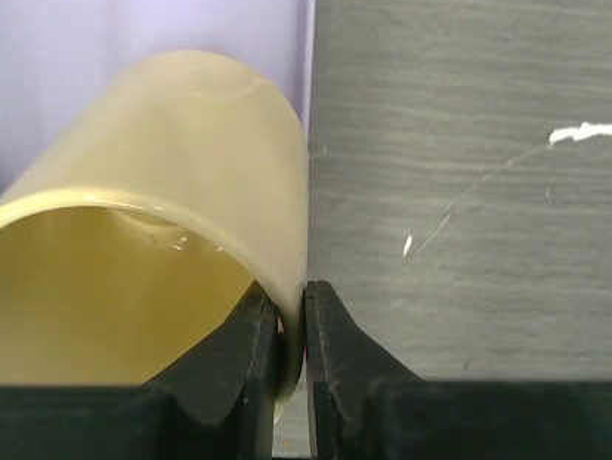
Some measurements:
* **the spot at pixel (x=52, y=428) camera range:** 3.2 cm
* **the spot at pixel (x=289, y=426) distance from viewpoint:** 25.2 cm
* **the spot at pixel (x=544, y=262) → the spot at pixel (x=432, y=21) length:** 11.4 cm
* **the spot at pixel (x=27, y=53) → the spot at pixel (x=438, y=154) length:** 17.2 cm
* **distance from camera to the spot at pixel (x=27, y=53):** 22.8 cm
